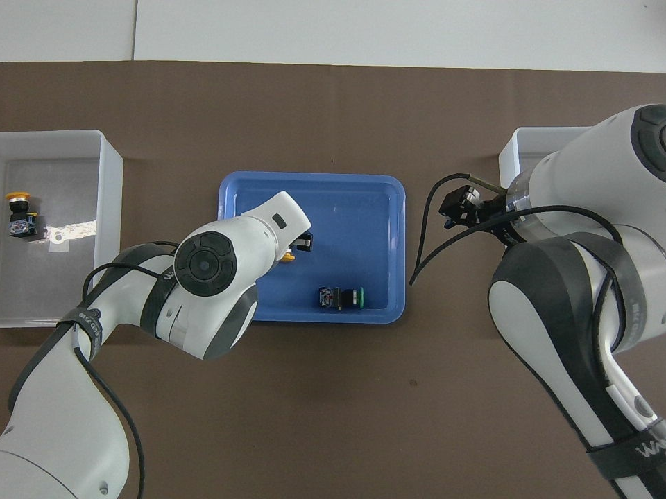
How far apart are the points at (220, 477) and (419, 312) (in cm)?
45.1
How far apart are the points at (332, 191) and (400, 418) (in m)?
0.430
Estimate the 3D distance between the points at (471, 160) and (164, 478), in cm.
79.8
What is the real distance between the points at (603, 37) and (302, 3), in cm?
60.7
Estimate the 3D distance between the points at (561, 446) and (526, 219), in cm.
57.3
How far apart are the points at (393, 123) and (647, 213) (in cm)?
61.7
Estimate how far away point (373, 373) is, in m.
0.852
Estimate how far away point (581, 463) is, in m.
0.833
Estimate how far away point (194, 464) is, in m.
0.825
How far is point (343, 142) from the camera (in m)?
0.909
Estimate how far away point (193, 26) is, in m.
0.935
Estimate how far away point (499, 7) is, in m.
0.962
